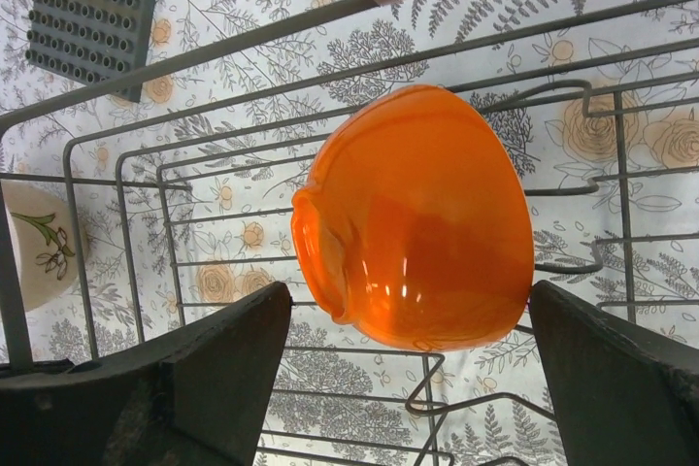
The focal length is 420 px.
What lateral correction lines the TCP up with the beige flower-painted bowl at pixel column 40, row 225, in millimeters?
Centering the tool tip on the beige flower-painted bowl at pixel column 40, row 225 calls for a sideways translation of 285 mm left.

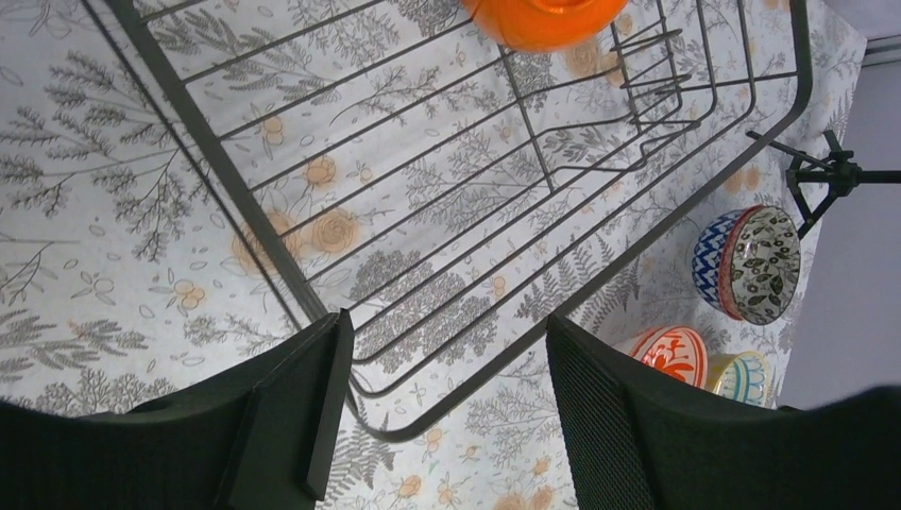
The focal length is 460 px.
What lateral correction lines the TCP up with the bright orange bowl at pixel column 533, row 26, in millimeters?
Centering the tool tip on the bright orange bowl at pixel column 533, row 26 calls for a sideways translation of 48 mm right.

